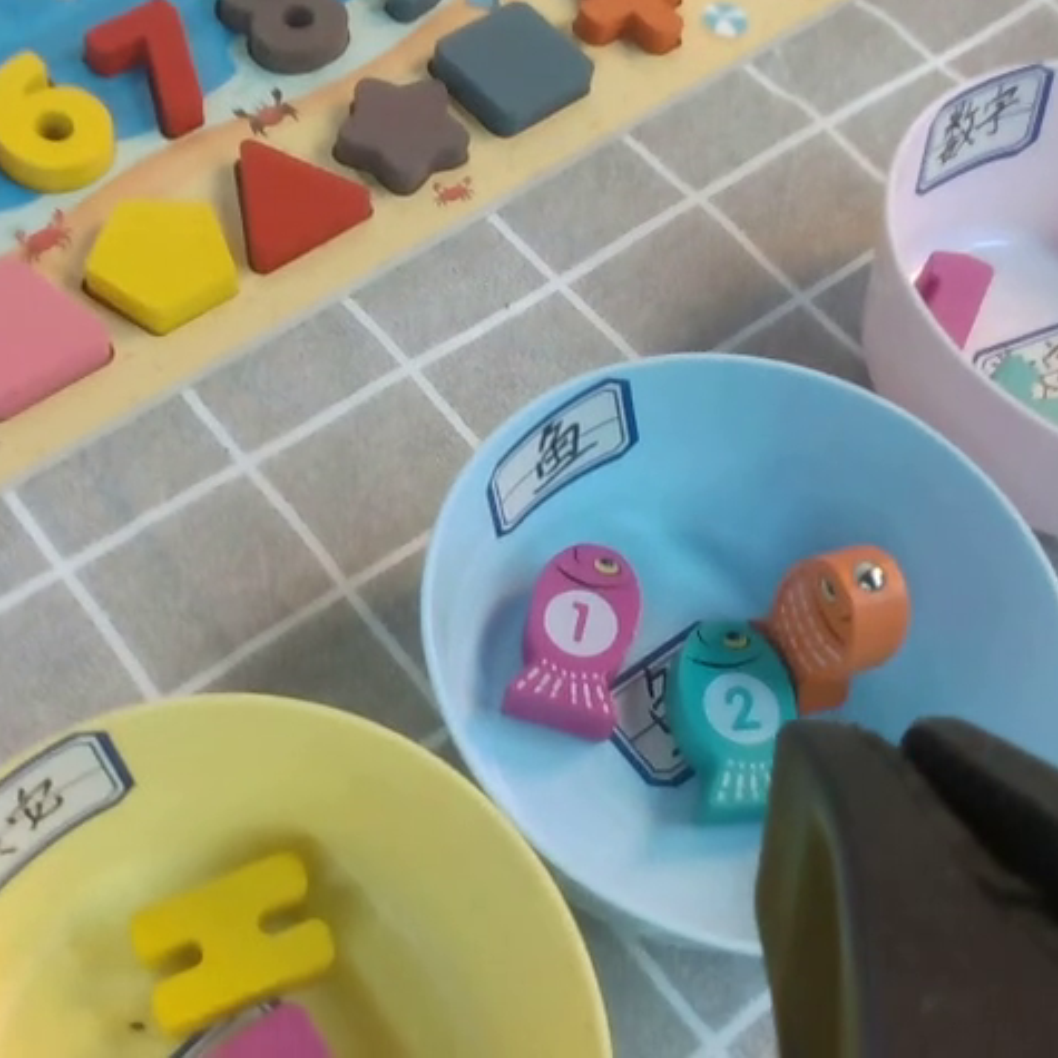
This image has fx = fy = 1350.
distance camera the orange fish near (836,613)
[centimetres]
25.9 centimetres or so.

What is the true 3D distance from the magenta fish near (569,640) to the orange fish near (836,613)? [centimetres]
I'd say 5.2 centimetres.

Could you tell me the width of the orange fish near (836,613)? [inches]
My estimate is 1.2 inches.

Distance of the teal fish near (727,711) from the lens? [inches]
The teal fish near (727,711) sits about 10.7 inches away.

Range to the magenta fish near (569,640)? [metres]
Estimated at 0.276 metres.

